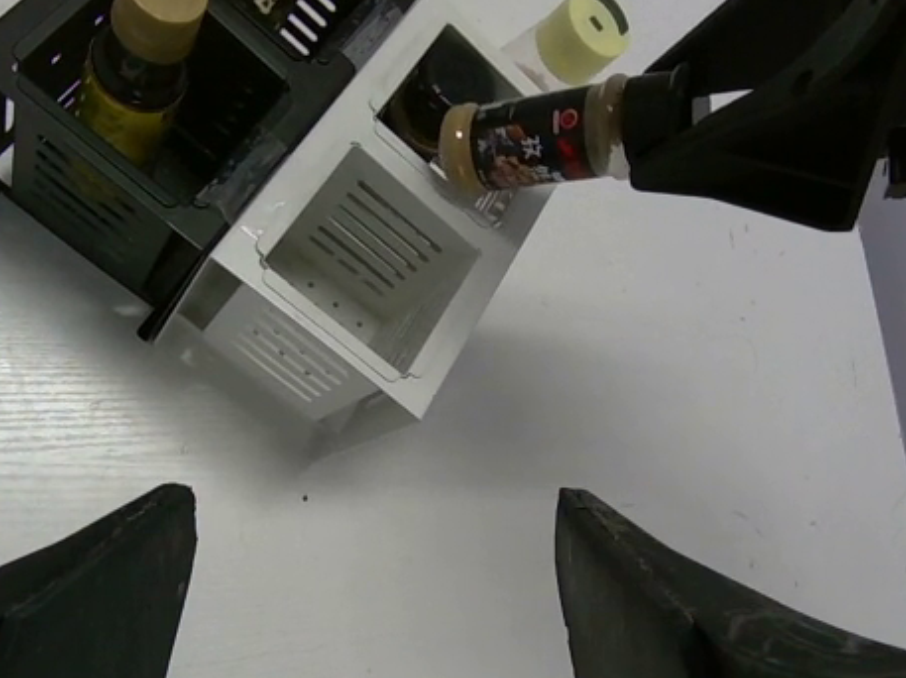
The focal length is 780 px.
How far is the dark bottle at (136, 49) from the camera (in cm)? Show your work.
Actual size ~ 3.3 cm
Opposite edges: (98, 33), (185, 71)
Size in the image = sqrt((185 - 98)**2 + (71 - 33)**2) = 95 px
Depth = focal length * actual size / size in the image = 780 * 3.3 / 95 = 27.1 cm
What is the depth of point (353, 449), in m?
0.451
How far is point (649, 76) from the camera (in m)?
0.294
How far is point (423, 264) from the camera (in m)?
0.384
